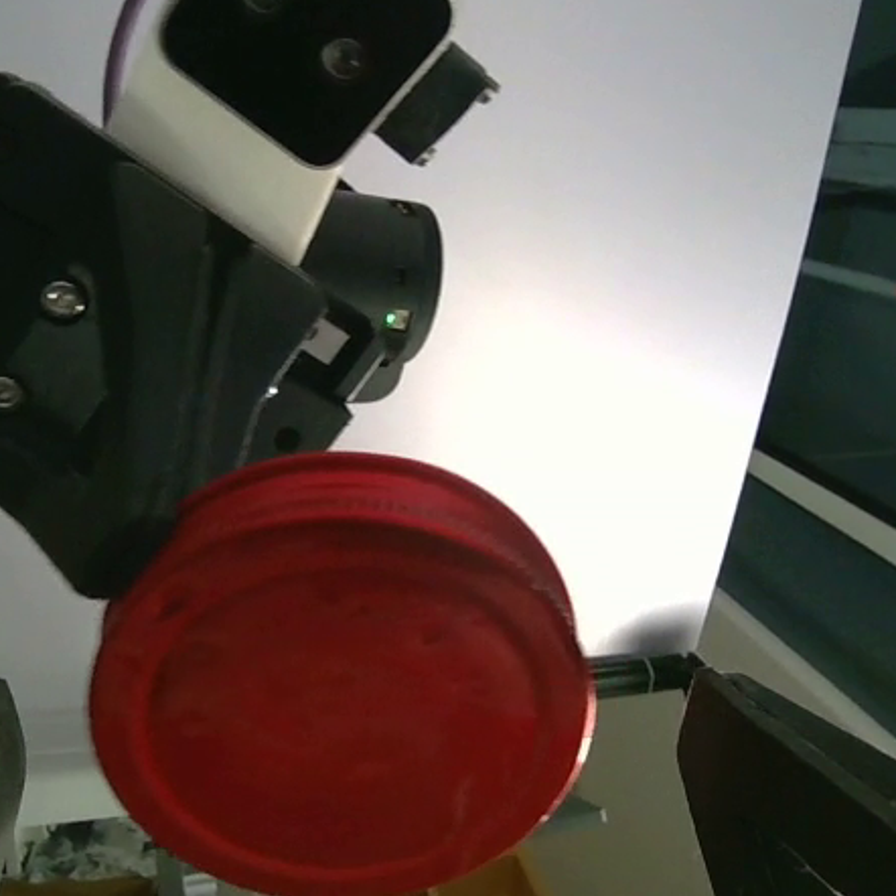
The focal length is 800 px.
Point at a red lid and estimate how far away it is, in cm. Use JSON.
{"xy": [345, 698], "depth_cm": 9.6}
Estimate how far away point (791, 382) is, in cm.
217.7
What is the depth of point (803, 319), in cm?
212.6
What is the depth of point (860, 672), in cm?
115.0
